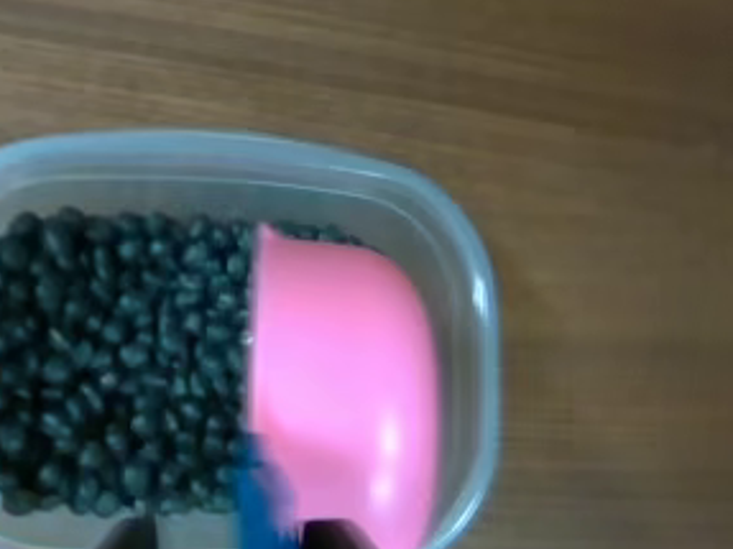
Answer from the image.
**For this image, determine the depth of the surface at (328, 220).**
253 mm.

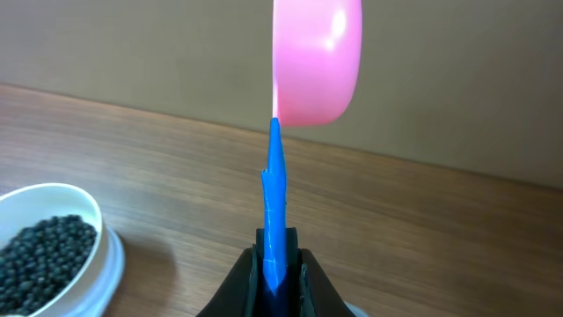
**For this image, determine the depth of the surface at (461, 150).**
491 mm.

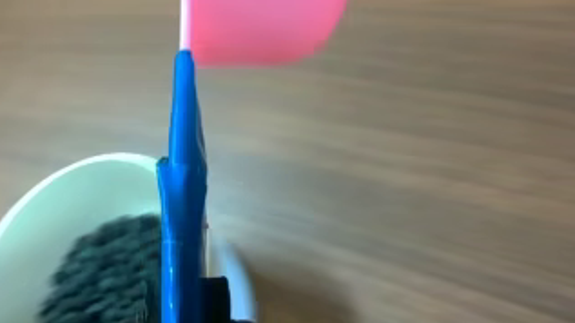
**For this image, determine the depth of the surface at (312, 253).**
406 mm.

